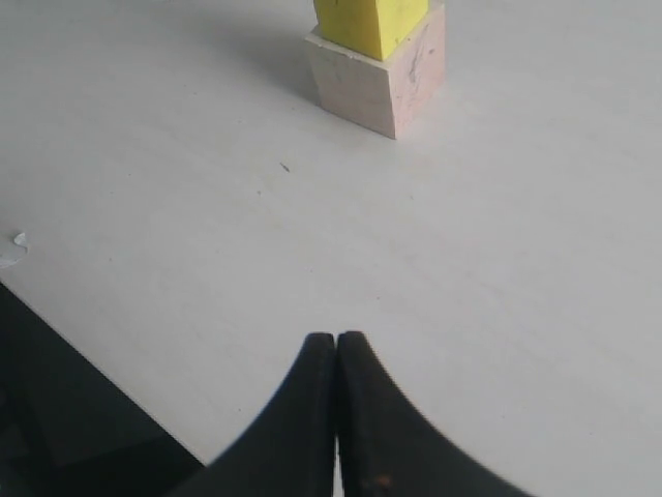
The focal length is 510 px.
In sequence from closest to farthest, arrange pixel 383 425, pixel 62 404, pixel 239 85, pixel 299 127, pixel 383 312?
1. pixel 383 425
2. pixel 383 312
3. pixel 62 404
4. pixel 299 127
5. pixel 239 85

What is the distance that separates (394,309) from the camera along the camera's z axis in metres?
0.361

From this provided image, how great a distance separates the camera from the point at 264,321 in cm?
37.7

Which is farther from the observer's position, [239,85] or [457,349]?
[239,85]

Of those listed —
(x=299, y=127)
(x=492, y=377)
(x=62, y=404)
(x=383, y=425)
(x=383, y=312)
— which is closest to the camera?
(x=383, y=425)

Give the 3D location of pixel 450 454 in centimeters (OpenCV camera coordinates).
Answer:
(1.7, 3.1, 7.0)

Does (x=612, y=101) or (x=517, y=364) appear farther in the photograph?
(x=612, y=101)

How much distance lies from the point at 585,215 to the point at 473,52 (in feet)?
0.626

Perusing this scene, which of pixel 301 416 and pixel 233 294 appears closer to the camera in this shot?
pixel 301 416

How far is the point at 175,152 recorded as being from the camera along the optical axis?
481 millimetres

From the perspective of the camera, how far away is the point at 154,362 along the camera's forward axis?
377mm

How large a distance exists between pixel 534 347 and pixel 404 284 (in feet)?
0.307

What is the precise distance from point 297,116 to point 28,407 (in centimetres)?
32.6

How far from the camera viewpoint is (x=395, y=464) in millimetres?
67

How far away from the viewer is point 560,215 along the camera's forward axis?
0.372m

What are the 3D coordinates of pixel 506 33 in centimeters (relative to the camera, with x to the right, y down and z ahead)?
(16.3, -18.0, 47.4)

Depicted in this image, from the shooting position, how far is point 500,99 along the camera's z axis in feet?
1.433

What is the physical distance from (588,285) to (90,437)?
14.47 inches

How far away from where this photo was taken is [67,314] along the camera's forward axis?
41.4 centimetres

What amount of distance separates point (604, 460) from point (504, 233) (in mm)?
155

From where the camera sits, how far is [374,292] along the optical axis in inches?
14.59

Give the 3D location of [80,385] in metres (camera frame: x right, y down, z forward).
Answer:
(-0.190, 0.120, 0.393)

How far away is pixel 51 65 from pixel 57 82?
0.033 meters
